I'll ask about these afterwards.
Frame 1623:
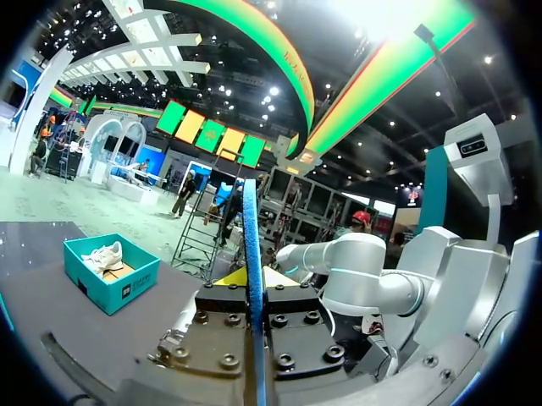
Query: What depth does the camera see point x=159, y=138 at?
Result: 21.4 ft
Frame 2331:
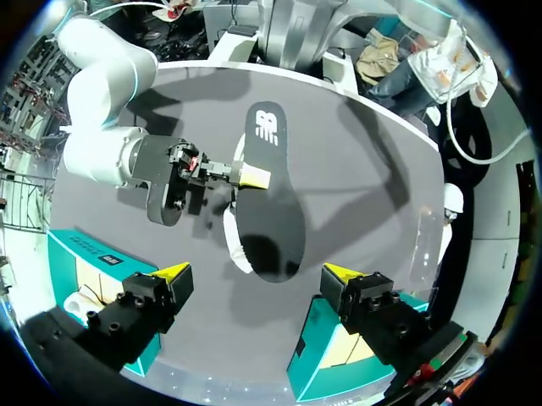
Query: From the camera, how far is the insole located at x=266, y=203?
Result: 0.7 ft
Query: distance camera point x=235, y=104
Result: 1.4 ft
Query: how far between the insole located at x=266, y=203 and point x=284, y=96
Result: 1.2 ft
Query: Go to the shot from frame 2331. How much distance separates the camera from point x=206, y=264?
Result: 1.3 ft
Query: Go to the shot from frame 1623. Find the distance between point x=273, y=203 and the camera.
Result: 7.7 ft
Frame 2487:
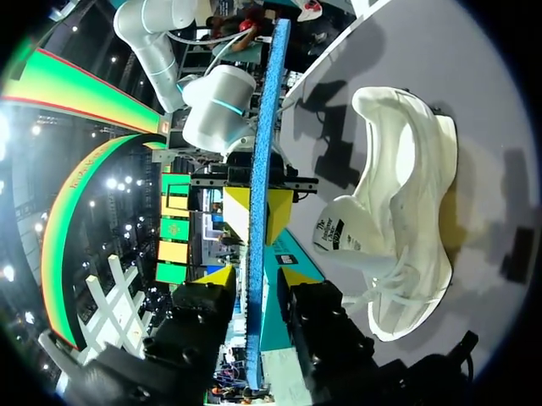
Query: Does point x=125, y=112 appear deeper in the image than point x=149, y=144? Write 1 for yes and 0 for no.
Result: 0
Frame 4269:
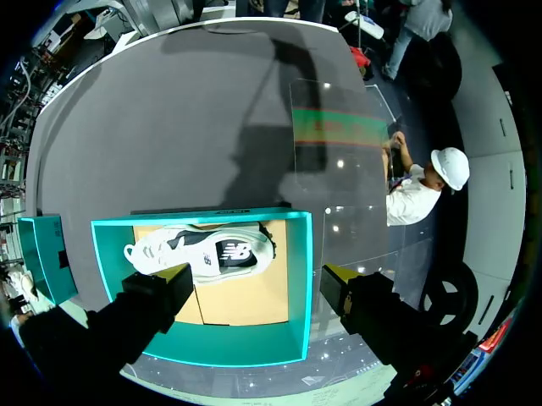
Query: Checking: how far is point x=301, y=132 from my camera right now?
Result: 1.2 ft
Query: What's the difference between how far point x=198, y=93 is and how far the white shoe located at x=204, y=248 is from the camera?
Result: 0.3 ft
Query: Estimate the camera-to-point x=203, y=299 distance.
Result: 1.2 ft
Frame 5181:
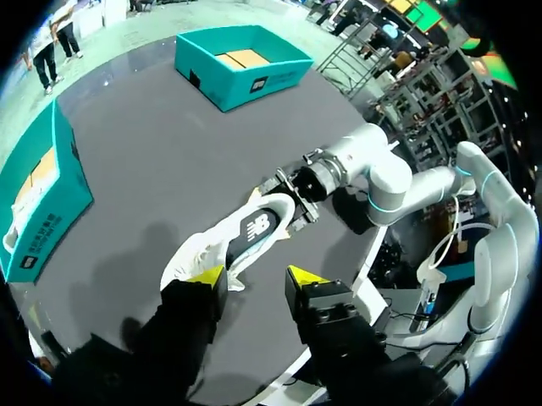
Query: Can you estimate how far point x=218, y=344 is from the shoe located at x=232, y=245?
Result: 0.8 ft
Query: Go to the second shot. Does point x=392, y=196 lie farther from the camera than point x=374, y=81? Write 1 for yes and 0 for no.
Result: 0
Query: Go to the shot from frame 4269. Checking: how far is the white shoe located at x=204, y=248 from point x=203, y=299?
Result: 0.6 ft
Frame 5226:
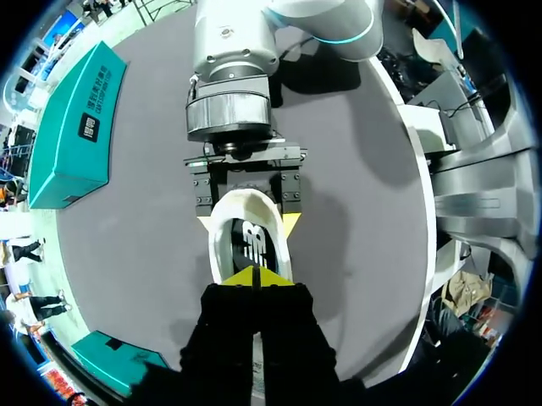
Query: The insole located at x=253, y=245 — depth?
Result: 0.7 ft
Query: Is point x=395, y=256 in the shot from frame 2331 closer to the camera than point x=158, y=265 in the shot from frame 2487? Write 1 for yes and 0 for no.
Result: 1
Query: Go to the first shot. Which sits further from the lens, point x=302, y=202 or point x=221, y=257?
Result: Point x=221, y=257
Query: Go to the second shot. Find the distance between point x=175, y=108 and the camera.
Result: 1.4 ft
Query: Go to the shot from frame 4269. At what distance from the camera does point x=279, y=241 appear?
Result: 1.2 ft
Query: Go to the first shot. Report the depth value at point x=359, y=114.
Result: 13.1 ft
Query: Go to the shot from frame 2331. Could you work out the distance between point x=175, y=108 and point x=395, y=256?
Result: 2.6 ft
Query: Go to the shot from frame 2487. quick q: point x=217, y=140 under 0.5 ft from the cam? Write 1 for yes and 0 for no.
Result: 0
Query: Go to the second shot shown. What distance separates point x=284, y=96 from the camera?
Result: 1.5 ft
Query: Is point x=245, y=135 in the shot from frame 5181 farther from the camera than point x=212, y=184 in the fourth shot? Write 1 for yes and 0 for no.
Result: 1
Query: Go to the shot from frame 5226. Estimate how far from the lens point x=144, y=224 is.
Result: 0.8 ft
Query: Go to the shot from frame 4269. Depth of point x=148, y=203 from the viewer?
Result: 1.1 ft
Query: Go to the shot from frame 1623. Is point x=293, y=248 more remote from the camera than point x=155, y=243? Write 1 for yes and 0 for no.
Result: 0
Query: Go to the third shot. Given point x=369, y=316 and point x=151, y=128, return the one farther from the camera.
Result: Point x=151, y=128
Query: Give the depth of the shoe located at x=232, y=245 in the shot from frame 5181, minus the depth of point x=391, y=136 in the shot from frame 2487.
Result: 0.5 ft
